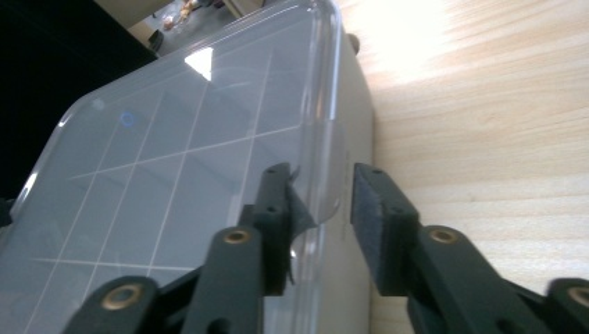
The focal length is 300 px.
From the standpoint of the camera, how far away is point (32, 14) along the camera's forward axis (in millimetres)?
798

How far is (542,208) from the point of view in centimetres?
14.3

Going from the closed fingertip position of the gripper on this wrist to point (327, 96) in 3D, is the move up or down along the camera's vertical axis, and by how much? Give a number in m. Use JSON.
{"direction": "up", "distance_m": 0.037}

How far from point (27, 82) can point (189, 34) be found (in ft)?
3.69

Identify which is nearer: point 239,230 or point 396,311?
point 239,230

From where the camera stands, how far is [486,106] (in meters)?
0.18

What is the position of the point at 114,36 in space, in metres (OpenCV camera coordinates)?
(-0.590, -0.426, 0.985)

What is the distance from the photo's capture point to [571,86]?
0.16 meters

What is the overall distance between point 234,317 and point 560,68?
0.21 m

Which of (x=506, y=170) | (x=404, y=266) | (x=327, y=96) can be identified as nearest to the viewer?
(x=404, y=266)

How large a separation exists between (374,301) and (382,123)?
114mm

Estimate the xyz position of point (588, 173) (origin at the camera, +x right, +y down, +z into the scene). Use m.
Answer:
(0.137, 0.003, 0.140)

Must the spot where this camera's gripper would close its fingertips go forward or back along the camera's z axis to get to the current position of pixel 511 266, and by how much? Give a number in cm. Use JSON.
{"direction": "forward", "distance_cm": 2.8}

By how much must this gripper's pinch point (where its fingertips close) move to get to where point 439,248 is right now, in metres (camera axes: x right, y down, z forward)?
(0.025, 0.012, -0.043)

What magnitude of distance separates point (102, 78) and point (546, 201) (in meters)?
1.17

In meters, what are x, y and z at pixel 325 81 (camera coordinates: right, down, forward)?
(0.015, -0.039, 0.139)

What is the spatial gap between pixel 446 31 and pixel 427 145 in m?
0.09

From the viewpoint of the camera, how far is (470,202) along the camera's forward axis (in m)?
0.16

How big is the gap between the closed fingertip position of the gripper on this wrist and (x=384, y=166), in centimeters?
9.7

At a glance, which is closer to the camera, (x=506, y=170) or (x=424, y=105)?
(x=506, y=170)

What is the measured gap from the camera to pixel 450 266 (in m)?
0.06

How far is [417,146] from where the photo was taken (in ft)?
0.62

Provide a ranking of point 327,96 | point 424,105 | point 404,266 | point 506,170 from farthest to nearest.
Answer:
1. point 424,105
2. point 506,170
3. point 327,96
4. point 404,266

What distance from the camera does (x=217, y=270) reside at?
0.06 metres

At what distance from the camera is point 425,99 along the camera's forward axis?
0.653 feet
